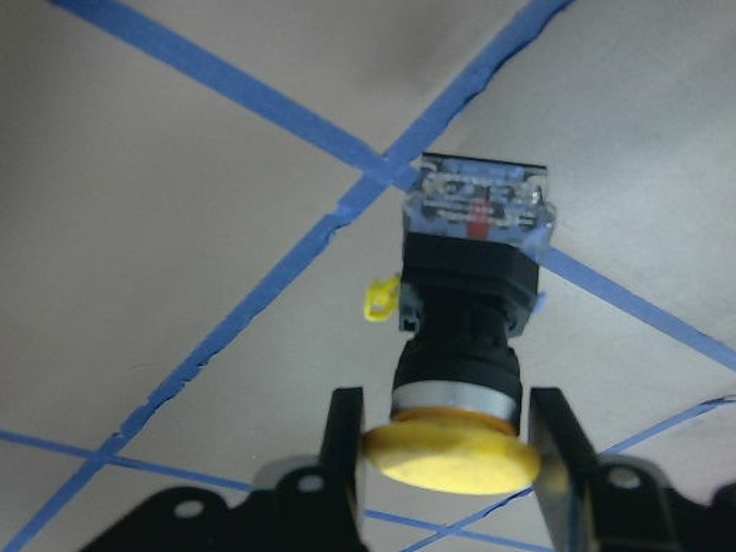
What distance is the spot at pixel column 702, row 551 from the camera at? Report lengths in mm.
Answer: It's 98 mm away.
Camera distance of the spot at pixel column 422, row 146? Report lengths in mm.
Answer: It's 204 mm away.
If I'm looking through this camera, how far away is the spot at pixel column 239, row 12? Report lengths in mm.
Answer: 168 mm from the camera.
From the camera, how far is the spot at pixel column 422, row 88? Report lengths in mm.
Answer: That's 188 mm.
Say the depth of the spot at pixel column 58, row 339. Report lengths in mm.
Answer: The depth is 273 mm.
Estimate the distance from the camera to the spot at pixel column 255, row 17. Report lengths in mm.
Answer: Somewhere near 170 mm.
